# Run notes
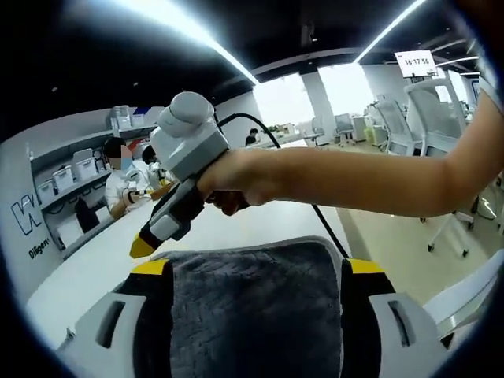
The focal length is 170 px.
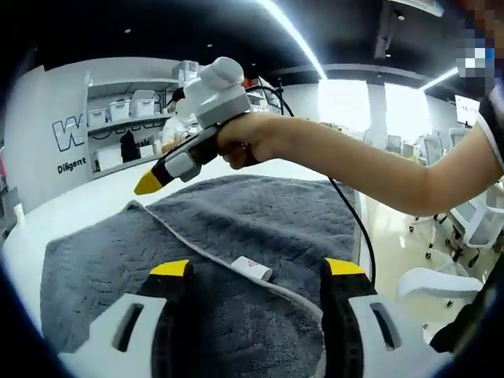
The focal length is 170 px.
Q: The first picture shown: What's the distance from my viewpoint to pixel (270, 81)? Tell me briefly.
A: 4619 millimeters from the camera.
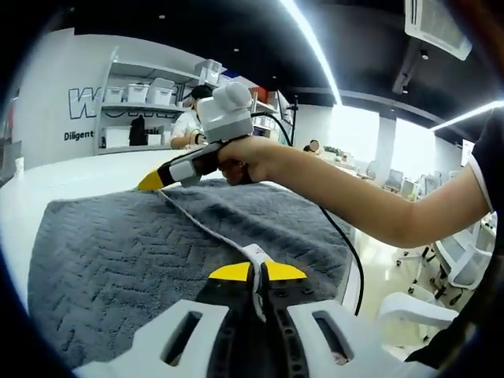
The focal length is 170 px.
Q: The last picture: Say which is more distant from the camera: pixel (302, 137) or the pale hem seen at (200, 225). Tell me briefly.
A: Pixel (302, 137) is the farther one.
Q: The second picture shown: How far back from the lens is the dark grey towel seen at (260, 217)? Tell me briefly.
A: Somewhere near 221 millimeters.
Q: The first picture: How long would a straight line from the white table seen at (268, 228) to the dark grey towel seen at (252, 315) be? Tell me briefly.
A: ~156 millimeters
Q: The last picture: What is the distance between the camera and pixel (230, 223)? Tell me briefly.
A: Estimated at 207 millimeters.
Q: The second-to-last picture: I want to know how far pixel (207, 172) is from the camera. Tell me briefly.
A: 518 millimeters, roughly.
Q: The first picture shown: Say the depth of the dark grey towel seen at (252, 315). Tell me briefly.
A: Around 118 millimeters.
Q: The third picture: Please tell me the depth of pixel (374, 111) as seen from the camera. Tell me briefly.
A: 3864 millimeters or so.
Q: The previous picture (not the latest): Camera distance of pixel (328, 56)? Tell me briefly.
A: 3053 millimeters, roughly.
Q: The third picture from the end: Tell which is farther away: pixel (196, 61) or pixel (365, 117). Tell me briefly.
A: Pixel (365, 117) is further away.
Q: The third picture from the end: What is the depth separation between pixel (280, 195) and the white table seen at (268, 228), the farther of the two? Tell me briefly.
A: By about 118 millimeters.
